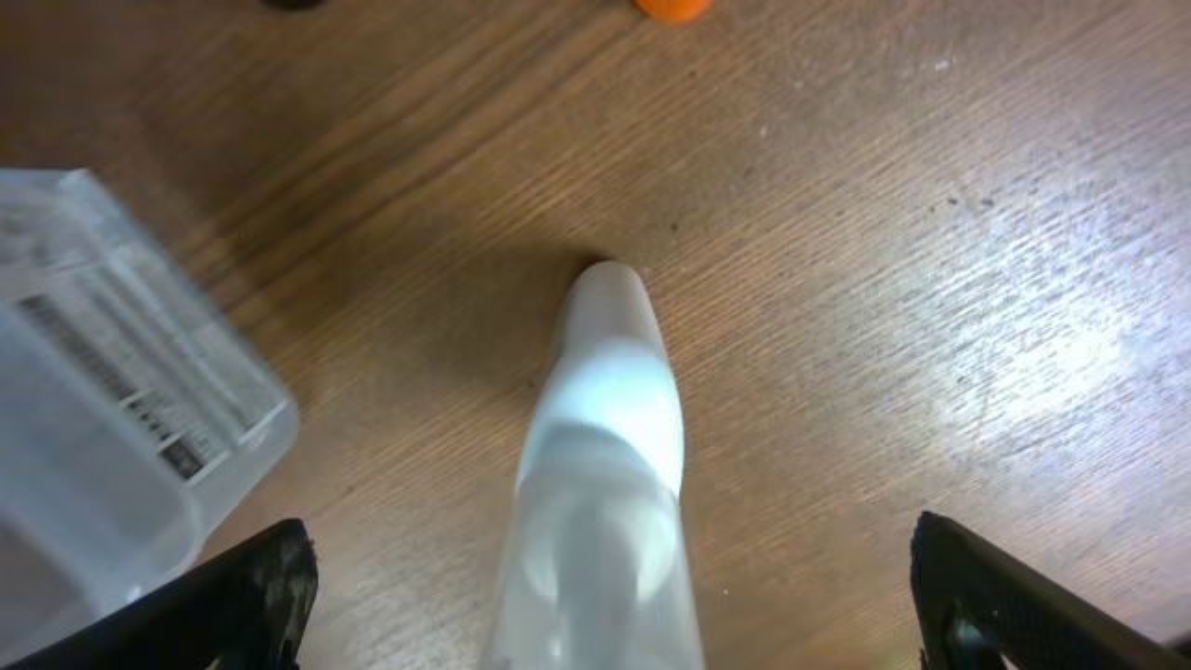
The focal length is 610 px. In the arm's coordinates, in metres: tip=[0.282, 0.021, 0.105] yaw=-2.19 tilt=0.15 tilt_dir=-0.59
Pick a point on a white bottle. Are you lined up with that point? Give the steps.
White bottle: pixel (618, 440)
Going straight down, the gripper lands at: (593, 343)
Error right in the picture ≈ 0.006 m
Error up in the picture ≈ 0.013 m, after correcting for the viewing angle (in raw pixels, the point is below the landing spot)
Picture right, in the arm's axes = (cos(yaw), sin(yaw)) = (cos(-2.19), sin(-2.19)) = (-0.580, -0.814)
Picture up, in the arm's axes = (-sin(yaw), cos(yaw)) = (0.814, -0.580)
Move = error right × picture right + error up × picture up = 0.006 × (-0.580, -0.814) + 0.013 × (0.814, -0.580) = (0.007, -0.012) m
New position = tip + move = (0.282, 0.021) + (0.007, -0.012) = (0.289, 0.009) m
Distance to move = √(0.007² + (-0.012)²) = 0.014 m
Lined up (within 0.02 m)? 0.014 < 0.02, so yes
